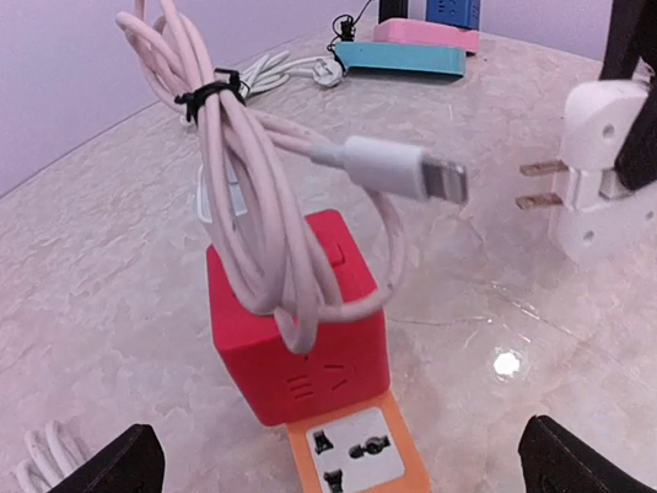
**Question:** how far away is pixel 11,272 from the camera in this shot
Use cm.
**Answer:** 35 cm.

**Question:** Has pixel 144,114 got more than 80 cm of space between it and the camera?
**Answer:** No.

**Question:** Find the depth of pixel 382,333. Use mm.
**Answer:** 155 mm.

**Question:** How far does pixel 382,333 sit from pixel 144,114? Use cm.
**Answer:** 54 cm.

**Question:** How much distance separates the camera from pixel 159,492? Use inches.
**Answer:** 4 in.

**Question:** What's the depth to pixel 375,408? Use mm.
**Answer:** 177 mm.

